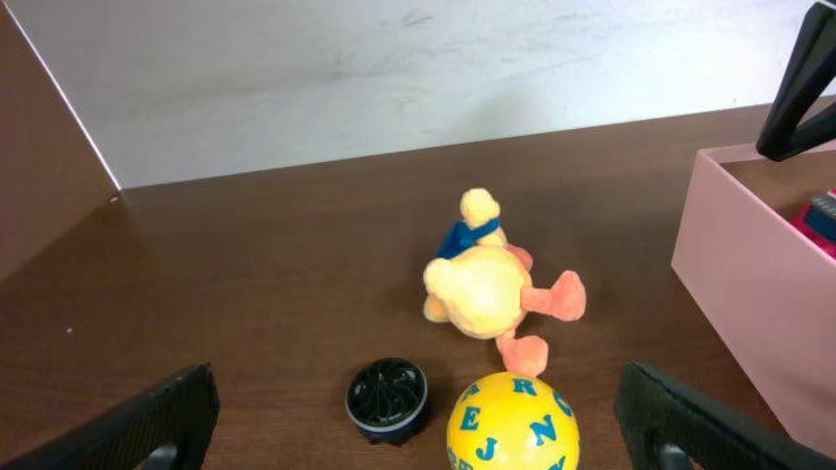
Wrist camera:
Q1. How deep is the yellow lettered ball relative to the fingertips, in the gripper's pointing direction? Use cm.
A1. 7.3

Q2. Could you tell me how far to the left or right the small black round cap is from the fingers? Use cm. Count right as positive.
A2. -1.9

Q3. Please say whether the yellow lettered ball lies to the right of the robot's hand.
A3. Yes.

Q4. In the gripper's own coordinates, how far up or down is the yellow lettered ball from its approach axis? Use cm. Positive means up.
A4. -10.2

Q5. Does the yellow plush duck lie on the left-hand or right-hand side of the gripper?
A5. right

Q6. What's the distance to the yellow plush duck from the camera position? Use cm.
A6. 28.5

